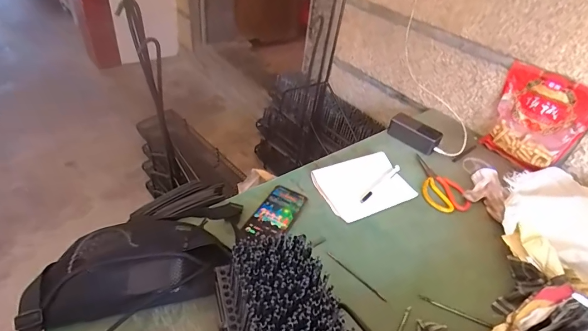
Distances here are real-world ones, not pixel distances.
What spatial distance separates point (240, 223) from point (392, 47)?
88.6 centimetres

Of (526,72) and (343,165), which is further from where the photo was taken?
(526,72)

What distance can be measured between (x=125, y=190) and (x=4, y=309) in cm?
58.0

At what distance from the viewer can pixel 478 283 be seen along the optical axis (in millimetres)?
635

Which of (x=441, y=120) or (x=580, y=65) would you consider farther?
(x=441, y=120)

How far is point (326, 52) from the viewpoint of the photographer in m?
1.307

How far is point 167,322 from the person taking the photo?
0.527 metres

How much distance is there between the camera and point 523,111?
3.061 ft

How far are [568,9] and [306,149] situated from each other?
2.977ft

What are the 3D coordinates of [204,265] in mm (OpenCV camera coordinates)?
(-136, 152, 549)

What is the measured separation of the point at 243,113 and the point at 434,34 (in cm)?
90.9

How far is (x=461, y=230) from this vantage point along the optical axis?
737 mm

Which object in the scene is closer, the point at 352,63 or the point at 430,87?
the point at 430,87

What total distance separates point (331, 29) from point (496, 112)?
58.4 cm

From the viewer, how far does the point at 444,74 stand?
3.557 feet

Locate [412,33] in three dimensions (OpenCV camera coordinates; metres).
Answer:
(0.354, -0.394, 1.083)

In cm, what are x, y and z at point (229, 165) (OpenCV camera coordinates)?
(-23.8, 0.1, 132.6)

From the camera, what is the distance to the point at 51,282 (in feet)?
1.621

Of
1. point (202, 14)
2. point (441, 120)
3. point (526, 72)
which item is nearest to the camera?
point (526, 72)

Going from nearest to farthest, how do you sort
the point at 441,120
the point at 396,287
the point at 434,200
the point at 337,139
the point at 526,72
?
the point at 396,287, the point at 434,200, the point at 526,72, the point at 441,120, the point at 337,139

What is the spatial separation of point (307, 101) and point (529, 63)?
2.366 feet

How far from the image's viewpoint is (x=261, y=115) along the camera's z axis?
163.3 cm

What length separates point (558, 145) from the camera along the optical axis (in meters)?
0.886
